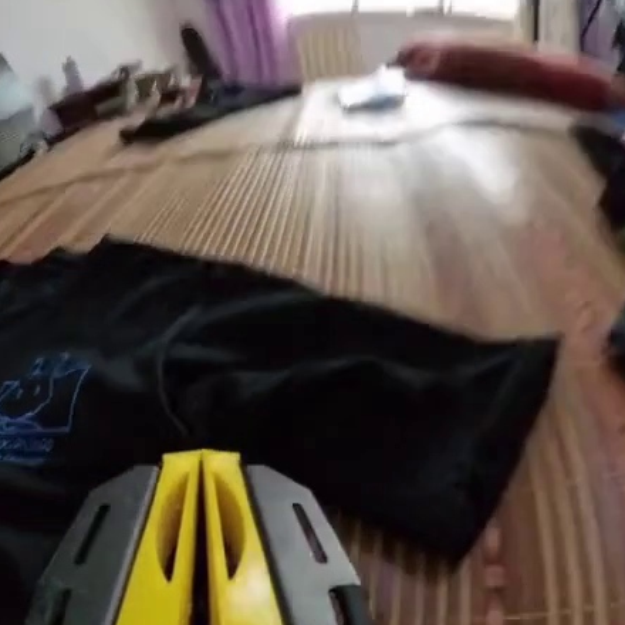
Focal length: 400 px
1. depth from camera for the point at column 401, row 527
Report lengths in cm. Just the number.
20.7
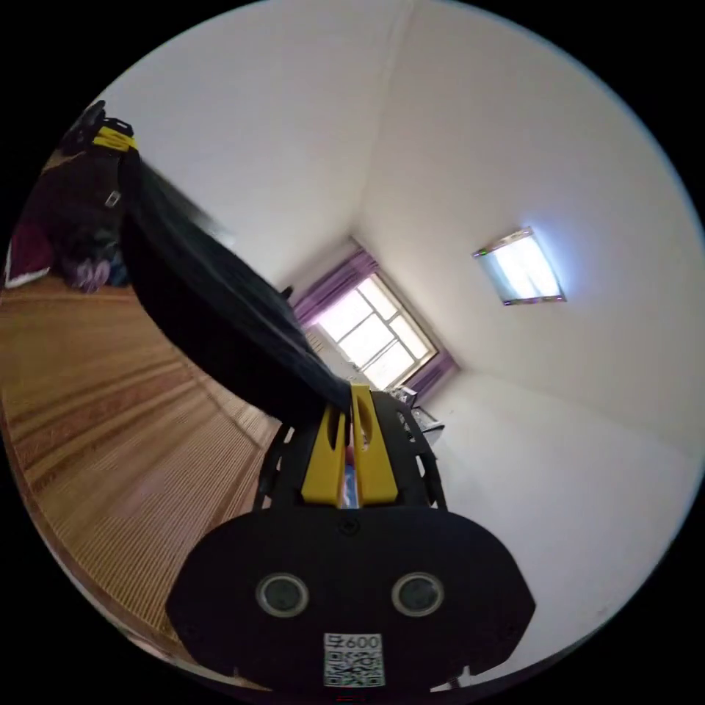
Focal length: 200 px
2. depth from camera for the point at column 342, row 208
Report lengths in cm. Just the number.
333.0
